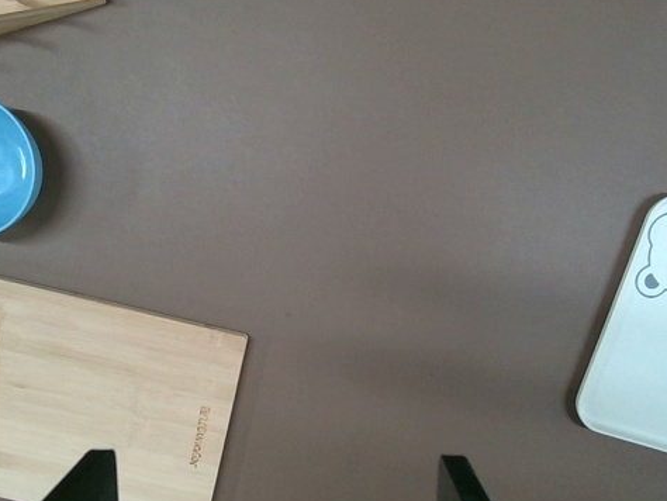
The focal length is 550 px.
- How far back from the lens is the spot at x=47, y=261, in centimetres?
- 54.9 cm.
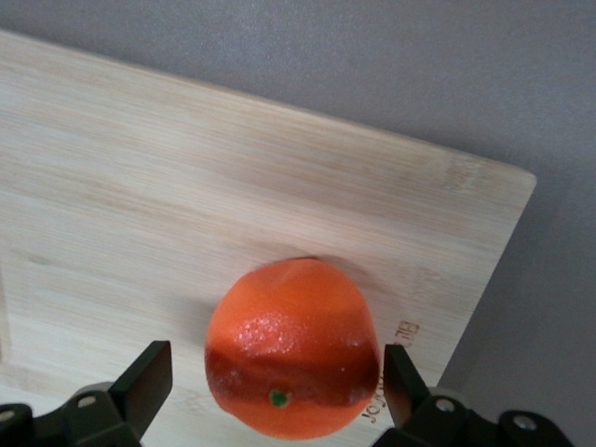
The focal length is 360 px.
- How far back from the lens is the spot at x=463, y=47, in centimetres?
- 14.9 cm.
